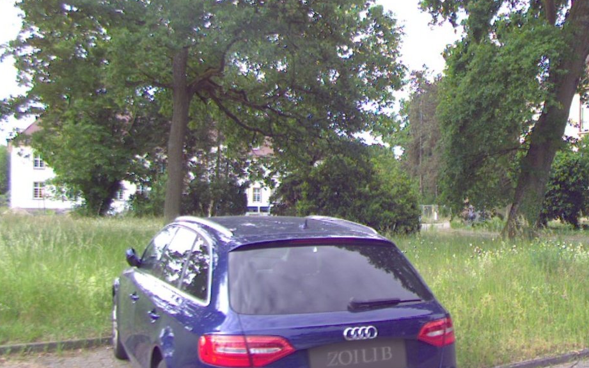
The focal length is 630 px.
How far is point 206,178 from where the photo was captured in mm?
46107

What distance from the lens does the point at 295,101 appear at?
27.4 m

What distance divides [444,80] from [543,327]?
67.6 ft

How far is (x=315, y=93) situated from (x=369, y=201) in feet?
18.6

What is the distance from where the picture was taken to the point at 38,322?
7.28 metres

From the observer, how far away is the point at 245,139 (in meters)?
28.3

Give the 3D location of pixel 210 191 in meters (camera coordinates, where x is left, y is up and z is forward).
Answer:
(5.79, -0.51, 45.71)

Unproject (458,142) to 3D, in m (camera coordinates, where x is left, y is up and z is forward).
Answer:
(-5.35, 1.31, 20.07)

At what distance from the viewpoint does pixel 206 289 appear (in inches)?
142

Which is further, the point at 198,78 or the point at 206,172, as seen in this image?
the point at 206,172

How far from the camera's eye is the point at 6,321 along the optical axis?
7.26 meters

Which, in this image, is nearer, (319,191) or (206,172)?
(319,191)

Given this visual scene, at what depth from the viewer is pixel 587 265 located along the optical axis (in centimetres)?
930

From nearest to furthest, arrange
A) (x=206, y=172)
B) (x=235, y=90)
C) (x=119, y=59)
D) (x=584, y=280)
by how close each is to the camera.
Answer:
(x=584, y=280)
(x=119, y=59)
(x=235, y=90)
(x=206, y=172)

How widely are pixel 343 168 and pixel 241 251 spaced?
22474mm

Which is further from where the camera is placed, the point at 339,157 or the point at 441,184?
the point at 339,157

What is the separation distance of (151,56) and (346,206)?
41.7 feet

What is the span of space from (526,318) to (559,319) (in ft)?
1.69

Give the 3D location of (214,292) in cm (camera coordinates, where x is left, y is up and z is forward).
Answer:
(43, -57, 350)

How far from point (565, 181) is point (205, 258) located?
127 ft

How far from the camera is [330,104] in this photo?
82.1 feet

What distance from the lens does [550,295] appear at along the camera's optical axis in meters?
7.44

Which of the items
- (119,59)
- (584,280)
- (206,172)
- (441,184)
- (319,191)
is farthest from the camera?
(206,172)
